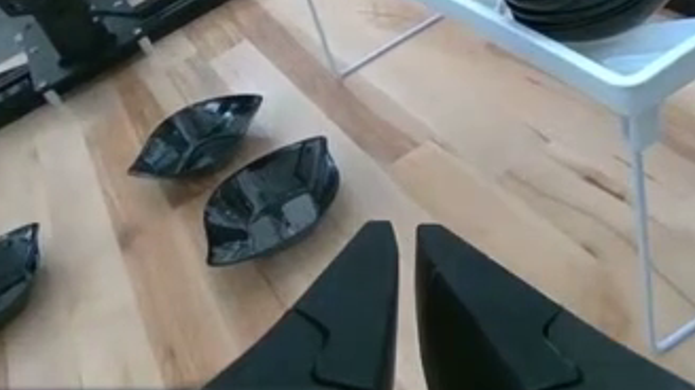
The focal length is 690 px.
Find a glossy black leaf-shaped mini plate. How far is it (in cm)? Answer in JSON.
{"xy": [270, 204], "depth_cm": 42.4}
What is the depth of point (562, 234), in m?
0.35
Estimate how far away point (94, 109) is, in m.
0.65
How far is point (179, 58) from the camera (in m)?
0.66
